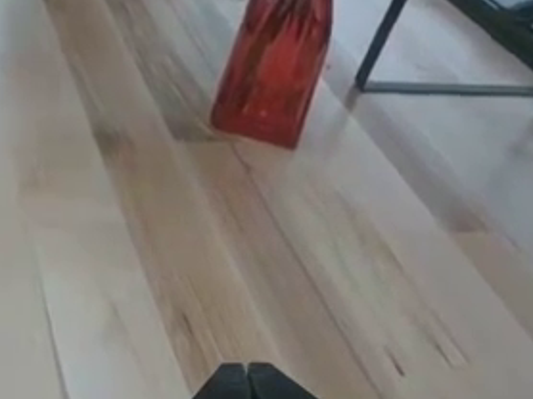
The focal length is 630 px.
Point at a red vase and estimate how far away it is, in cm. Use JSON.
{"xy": [275, 64], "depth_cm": 32.9}
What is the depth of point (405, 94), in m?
0.442
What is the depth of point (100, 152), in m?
0.319
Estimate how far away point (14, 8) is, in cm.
40.1
